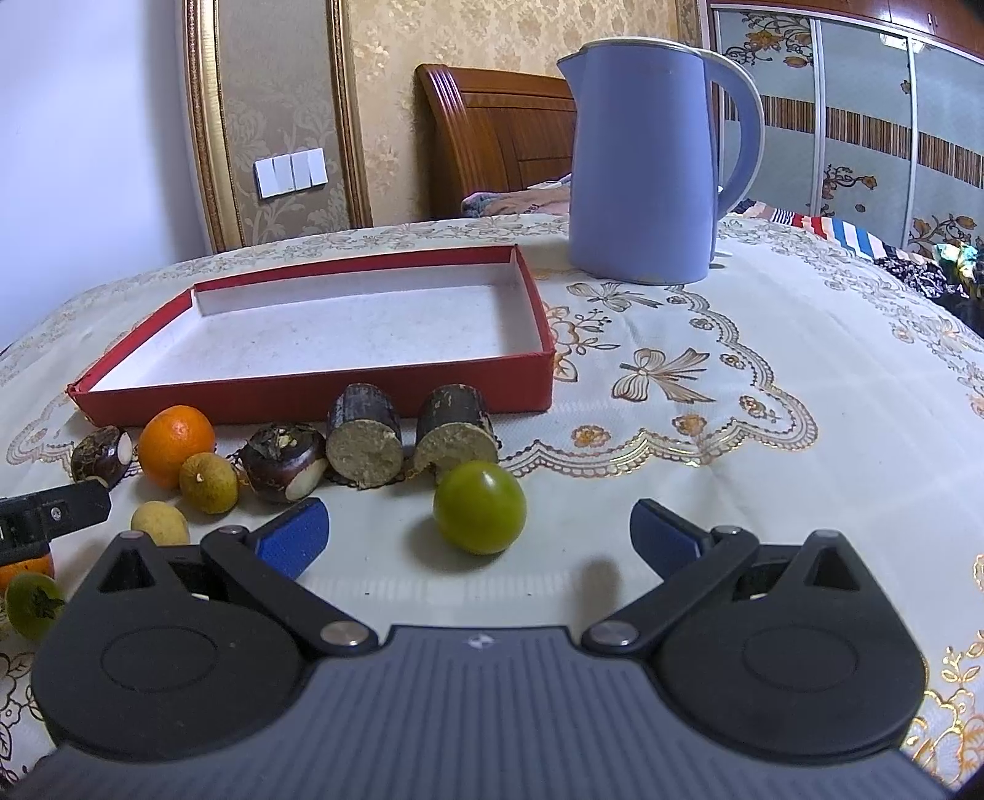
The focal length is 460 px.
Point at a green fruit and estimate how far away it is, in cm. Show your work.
Pixel: (480, 504)
Opposite edges: (438, 486), (522, 528)
Apparent size = sqrt((522 - 438)^2 + (528 - 486)^2) = 94 px
Physical size: about 3.3 cm
Distance = focal length * physical size / apparent size = 460 * 3.3 / 94 = 16.1 cm
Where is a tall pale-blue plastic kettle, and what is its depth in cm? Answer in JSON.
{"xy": [647, 204], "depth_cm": 35.6}
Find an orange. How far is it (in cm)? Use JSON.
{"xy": [179, 431], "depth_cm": 18.3}
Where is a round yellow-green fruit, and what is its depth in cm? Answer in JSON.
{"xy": [155, 517], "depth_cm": 14.8}
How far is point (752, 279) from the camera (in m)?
0.391
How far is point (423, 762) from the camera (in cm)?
3.6
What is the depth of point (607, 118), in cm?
33.7
